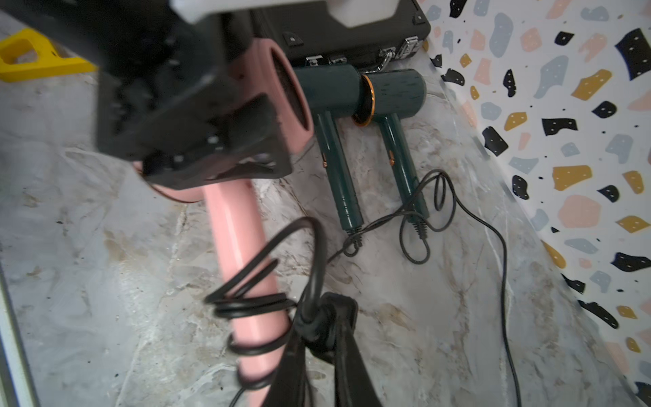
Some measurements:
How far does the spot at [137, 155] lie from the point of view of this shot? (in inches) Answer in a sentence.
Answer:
From the lens, the spot at [137, 155] is about 4 inches away.
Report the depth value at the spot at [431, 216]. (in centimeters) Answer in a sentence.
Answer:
From where the picture was taken, the spot at [431, 216] is about 39 centimeters away.
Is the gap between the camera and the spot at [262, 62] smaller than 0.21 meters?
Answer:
yes
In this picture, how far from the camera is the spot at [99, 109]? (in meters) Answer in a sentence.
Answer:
The spot at [99, 109] sits 0.09 meters from the camera.
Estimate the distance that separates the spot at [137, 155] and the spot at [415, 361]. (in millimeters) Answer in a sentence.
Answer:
Between the spot at [137, 155] and the spot at [415, 361], the distance is 384 millimeters.
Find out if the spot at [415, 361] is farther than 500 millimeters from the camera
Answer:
no
